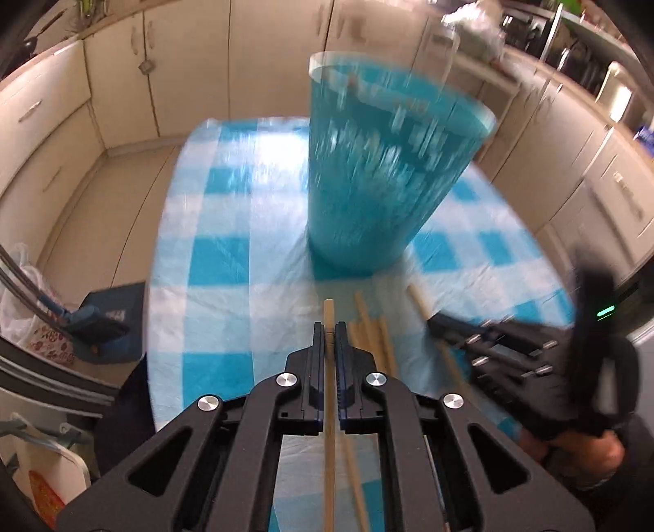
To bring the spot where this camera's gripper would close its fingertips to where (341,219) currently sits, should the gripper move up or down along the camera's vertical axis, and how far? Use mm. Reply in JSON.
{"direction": "up", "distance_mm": 69}

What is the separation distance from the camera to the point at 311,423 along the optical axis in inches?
2.52

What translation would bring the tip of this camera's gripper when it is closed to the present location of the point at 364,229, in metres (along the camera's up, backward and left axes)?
(0.062, -0.052, -0.029)

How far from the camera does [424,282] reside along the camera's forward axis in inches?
9.53

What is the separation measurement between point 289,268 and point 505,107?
1108 mm

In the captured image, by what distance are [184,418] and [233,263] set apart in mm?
177

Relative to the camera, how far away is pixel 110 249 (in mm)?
645

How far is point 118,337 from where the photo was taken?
1.301 feet

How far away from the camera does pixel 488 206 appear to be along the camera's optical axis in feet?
1.107

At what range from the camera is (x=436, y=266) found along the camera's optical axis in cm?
25.6

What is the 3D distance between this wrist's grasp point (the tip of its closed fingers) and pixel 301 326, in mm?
72

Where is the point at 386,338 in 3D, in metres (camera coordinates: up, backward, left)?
(-0.060, -0.200, -0.052)

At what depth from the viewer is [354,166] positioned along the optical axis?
140 mm

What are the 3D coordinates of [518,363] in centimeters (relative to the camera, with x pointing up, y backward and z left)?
(-6.5, -12.1, -13.0)

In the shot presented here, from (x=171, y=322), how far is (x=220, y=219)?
117 mm

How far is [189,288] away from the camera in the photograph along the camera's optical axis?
19.7 centimetres

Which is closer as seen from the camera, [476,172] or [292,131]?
[292,131]

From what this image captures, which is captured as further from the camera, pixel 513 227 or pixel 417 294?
pixel 513 227

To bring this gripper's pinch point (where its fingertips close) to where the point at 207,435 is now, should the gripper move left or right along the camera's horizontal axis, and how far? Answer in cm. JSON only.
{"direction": "left", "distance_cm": 3.1}

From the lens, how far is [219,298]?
0.198 metres

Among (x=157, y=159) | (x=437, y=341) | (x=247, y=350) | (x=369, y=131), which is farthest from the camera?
(x=157, y=159)

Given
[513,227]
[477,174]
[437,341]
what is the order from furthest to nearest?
[477,174] > [513,227] > [437,341]

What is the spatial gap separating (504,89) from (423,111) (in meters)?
0.991

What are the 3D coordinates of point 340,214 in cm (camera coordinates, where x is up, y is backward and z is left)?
(3.7, -18.1, -1.1)

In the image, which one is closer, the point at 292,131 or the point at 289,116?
the point at 292,131

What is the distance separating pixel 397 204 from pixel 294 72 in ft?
3.163

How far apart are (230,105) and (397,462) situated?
46.15 inches
